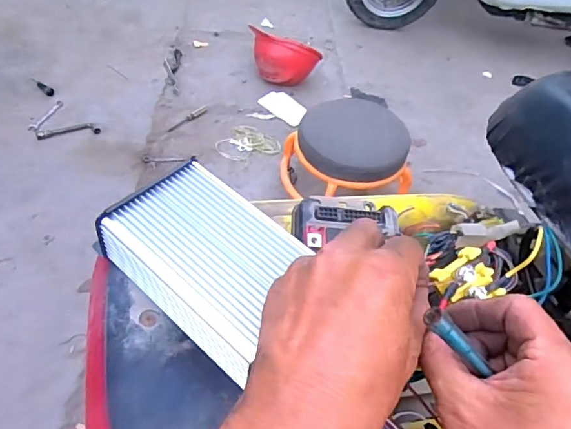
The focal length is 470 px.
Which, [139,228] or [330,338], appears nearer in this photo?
[330,338]

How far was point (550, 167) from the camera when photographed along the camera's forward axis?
0.35 meters

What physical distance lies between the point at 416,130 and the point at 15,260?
1206 millimetres

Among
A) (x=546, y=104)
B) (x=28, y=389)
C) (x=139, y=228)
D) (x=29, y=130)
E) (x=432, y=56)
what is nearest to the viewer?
(x=139, y=228)

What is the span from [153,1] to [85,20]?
295mm

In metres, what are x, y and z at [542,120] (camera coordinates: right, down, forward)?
(0.197, -0.072, 0.370)

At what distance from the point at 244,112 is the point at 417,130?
56.0 centimetres

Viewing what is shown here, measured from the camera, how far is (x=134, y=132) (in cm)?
133.0

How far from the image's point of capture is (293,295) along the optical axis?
0.24 meters

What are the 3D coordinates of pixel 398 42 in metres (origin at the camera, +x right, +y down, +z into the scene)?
(0.436, -0.666, 1.836)

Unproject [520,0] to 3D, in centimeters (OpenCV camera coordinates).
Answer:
(79.2, -71.9, 162.1)

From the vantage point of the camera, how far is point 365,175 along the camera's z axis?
3.495 ft

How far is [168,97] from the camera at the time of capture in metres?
1.48

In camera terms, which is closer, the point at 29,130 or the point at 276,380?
the point at 276,380

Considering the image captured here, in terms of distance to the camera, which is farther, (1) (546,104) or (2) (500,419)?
(1) (546,104)

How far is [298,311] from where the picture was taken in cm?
23.6

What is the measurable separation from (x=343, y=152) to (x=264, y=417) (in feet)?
2.98

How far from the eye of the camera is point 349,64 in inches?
67.44

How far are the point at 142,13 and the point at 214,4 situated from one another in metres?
0.31

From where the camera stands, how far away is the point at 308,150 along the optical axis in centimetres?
108.8

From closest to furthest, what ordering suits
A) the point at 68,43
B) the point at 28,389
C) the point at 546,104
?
the point at 546,104, the point at 28,389, the point at 68,43

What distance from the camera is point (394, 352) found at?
220 millimetres

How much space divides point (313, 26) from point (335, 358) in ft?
5.97
